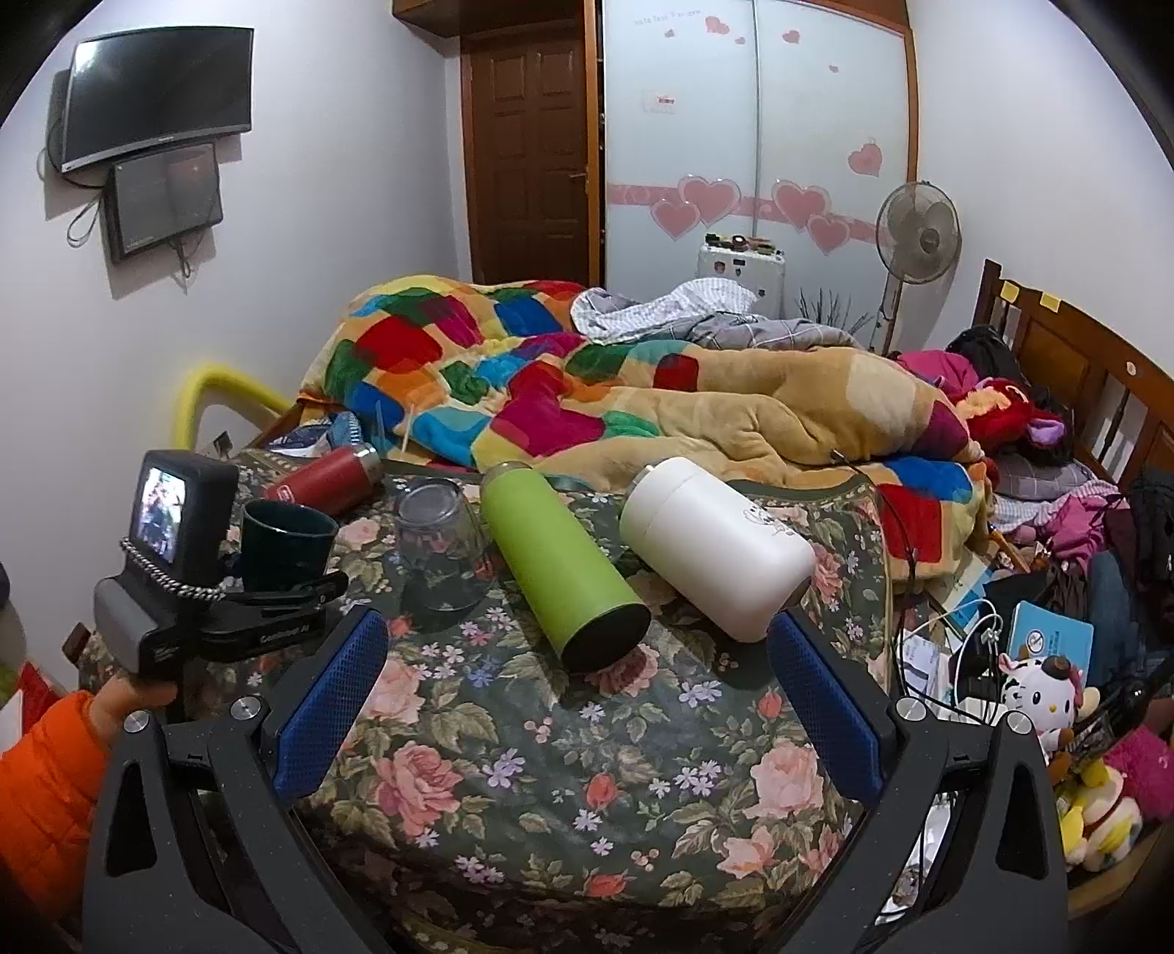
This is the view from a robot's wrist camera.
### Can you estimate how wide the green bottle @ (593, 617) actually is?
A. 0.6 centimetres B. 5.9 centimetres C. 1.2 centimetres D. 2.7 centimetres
B

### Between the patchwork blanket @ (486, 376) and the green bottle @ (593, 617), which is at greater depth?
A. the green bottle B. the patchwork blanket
B

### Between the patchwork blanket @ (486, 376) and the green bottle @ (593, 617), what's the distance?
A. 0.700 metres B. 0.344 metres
A

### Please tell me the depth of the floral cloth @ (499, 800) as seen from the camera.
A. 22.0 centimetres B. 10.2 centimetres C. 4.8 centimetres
A

